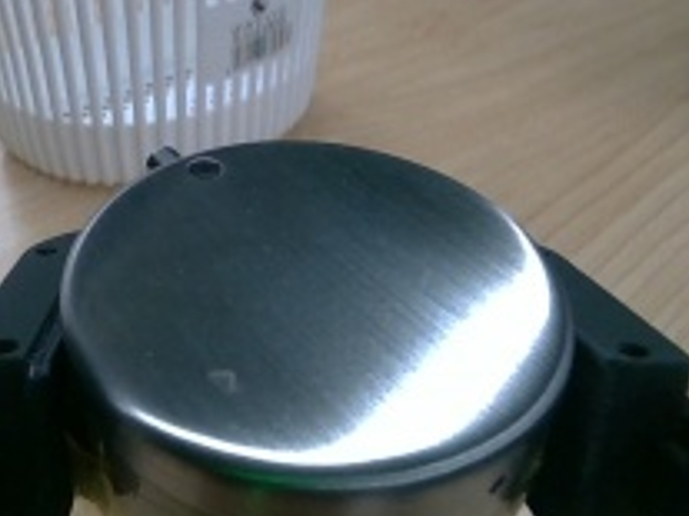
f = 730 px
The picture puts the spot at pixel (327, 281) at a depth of 3 inches.
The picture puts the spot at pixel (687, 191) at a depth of 12 inches.
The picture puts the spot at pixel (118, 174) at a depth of 11 inches.
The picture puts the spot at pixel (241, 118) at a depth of 11 inches.
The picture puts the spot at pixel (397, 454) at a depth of 2 inches.
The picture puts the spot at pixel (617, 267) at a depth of 11 inches.
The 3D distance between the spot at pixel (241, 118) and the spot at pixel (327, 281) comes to 9 inches.
